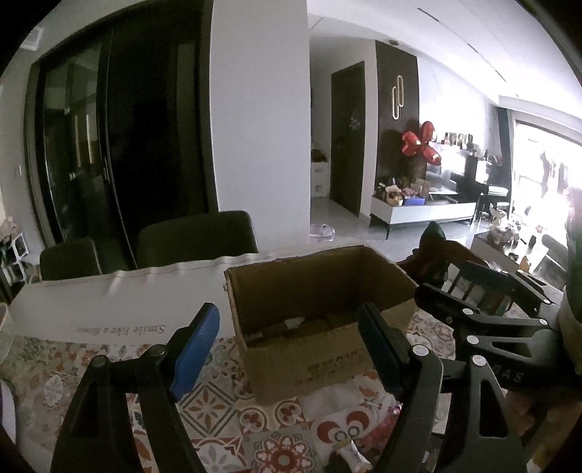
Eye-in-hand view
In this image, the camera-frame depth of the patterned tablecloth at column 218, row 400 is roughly 26.5 centimetres.
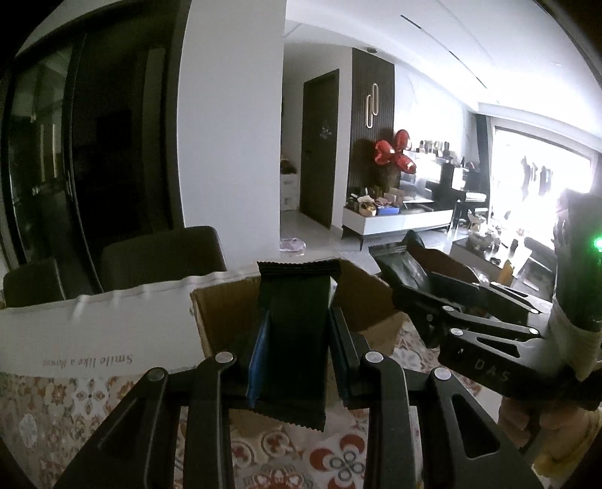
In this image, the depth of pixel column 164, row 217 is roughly 125.3 centimetres.
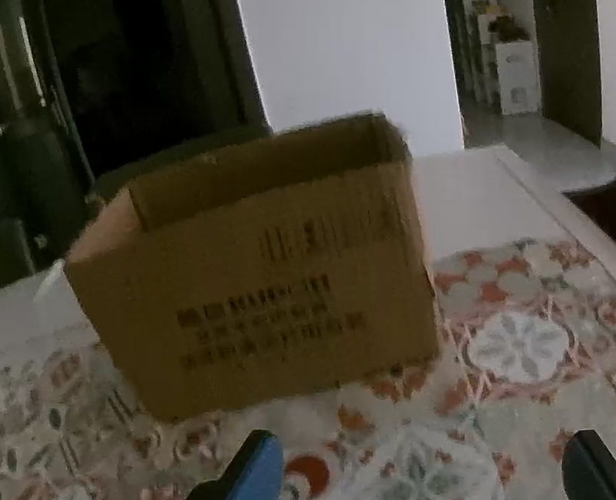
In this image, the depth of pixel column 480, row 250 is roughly 42.8 centimetres.
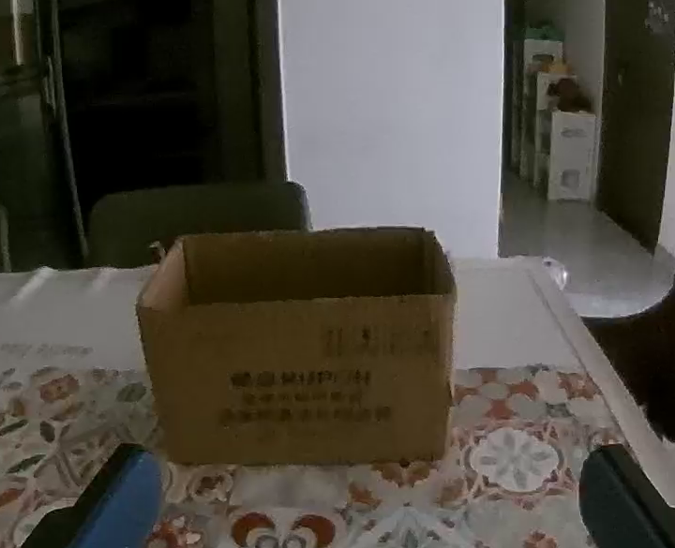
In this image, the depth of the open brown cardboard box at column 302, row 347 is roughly 40.4 centimetres.
